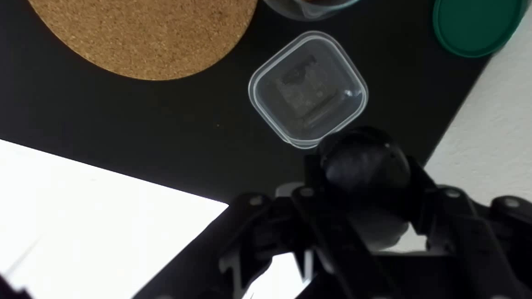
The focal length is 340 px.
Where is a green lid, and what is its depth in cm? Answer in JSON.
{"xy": [481, 13], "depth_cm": 32.3}
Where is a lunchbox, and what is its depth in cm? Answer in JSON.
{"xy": [317, 91], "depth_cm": 33.0}
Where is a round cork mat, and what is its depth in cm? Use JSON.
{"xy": [146, 25], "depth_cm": 28.2}
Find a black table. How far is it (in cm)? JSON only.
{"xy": [138, 117], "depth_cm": 32.0}
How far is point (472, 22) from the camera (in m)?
0.325
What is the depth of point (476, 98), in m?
0.353
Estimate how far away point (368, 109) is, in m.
0.350
